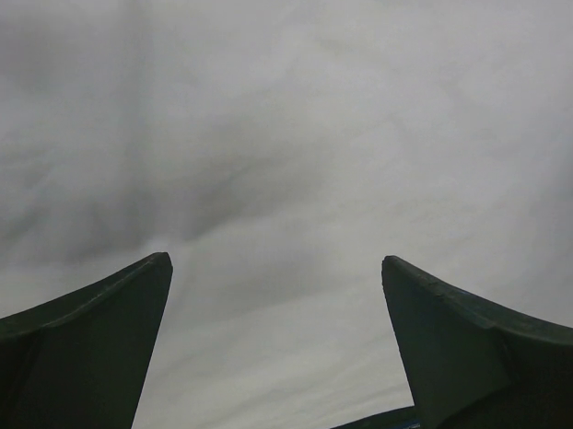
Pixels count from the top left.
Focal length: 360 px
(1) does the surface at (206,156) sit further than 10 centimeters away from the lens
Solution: yes
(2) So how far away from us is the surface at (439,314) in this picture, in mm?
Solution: The camera is 98 millimeters from the surface at (439,314).
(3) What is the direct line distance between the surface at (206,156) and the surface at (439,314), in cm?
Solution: I get 11.8 centimeters.
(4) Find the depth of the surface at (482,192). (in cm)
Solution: The depth is 22.9 centimeters.
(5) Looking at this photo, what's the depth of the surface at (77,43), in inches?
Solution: It's roughly 5.3 inches from the lens.
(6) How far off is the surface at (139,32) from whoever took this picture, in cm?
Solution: 13.8 centimeters or so.
